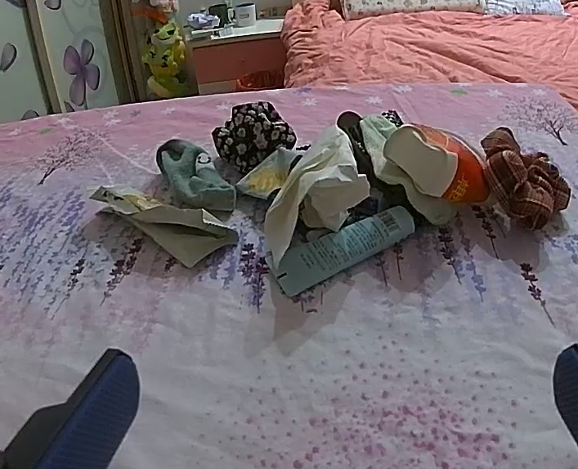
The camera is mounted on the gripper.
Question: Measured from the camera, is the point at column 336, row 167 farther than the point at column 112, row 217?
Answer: No

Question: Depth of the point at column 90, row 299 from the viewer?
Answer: About 34.2 centimetres

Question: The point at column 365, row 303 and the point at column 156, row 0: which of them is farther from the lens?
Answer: The point at column 156, row 0

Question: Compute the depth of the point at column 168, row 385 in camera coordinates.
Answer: About 27.6 centimetres

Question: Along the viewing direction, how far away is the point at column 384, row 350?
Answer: About 28.2 centimetres

